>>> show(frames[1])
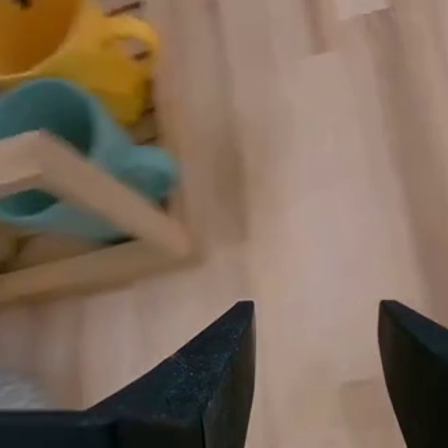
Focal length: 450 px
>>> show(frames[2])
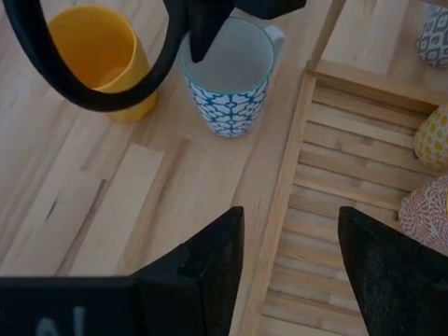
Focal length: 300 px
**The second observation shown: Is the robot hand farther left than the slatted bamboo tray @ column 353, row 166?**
Yes.

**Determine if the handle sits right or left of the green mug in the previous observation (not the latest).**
Right.

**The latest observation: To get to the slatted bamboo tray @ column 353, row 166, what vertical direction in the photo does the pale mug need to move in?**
Down.

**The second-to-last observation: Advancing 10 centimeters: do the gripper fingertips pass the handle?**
No.

